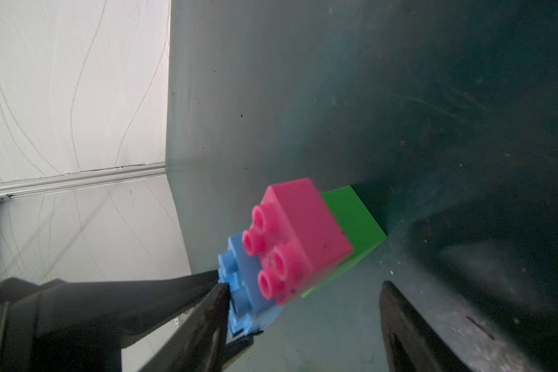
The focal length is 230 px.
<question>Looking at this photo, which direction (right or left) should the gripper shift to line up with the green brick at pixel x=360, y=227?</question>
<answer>Right</answer>
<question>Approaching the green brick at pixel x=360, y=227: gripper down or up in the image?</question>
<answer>Up</answer>
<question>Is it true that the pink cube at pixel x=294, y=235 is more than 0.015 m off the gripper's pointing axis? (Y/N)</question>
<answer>Y</answer>
